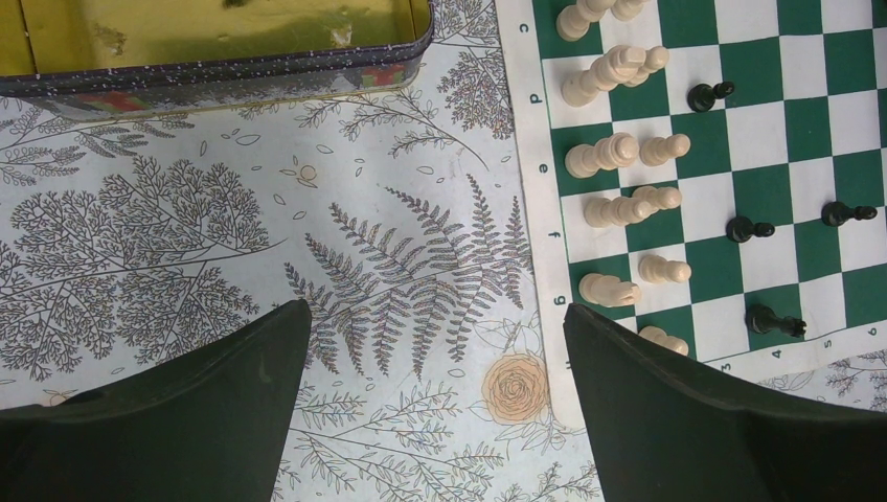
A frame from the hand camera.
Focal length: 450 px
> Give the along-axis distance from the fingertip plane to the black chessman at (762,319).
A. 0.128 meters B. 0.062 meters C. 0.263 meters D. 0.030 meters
B
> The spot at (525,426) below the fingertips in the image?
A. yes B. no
A
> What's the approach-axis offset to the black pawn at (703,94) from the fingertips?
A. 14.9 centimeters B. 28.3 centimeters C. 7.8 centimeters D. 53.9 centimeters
A
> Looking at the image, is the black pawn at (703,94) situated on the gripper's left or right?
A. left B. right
B
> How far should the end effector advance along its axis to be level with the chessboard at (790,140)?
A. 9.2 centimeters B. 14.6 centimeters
B
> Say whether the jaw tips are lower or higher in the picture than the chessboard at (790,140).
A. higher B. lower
B
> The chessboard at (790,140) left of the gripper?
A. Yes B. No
B
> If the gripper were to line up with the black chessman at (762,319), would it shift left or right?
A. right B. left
A
